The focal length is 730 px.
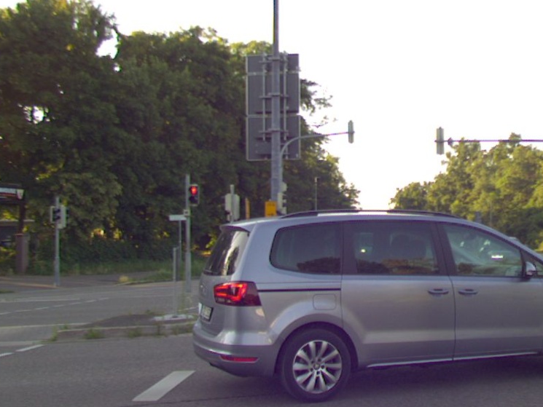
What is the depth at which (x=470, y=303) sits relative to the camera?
683cm

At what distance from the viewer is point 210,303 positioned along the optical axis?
6.24 meters

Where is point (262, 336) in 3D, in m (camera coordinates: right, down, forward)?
(-0.06, 1.13, 6.34)

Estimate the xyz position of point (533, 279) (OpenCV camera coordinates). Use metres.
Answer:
(2.69, 0.75, 7.19)

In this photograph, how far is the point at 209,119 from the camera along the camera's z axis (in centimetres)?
4714

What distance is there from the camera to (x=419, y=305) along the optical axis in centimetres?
671

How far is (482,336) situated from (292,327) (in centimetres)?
196

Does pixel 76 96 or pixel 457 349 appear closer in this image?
pixel 457 349

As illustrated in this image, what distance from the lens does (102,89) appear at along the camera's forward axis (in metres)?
41.6

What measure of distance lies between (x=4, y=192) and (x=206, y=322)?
31781 mm

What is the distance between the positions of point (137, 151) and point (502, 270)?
35.1m

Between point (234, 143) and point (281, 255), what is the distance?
162ft

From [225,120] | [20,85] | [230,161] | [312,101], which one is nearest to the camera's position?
[20,85]

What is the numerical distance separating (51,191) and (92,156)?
2.68 meters

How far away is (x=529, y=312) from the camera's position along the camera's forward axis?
718 cm

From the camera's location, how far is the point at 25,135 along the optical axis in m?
38.3

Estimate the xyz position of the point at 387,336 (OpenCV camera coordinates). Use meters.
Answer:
(1.08, 1.20, 6.62)

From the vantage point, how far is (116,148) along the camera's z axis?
38419 mm

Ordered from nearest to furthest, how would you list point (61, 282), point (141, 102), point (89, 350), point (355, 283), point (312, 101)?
point (355, 283)
point (89, 350)
point (61, 282)
point (141, 102)
point (312, 101)

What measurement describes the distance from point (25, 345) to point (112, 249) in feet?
101

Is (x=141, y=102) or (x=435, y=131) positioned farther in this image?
(x=141, y=102)

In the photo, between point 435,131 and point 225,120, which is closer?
point 435,131

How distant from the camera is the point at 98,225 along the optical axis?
3943cm
